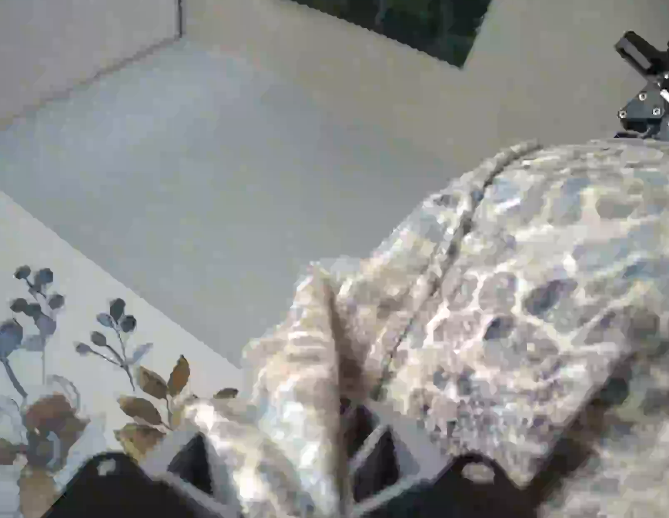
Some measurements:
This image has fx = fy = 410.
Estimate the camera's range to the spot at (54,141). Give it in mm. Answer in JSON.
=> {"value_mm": 1236}
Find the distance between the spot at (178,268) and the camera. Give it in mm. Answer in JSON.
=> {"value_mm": 1048}
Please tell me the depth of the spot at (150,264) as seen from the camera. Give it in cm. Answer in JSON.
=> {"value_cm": 103.6}
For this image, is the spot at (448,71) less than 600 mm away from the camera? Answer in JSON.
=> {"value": false}
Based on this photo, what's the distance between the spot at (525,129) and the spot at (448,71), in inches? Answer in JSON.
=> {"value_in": 13.5}
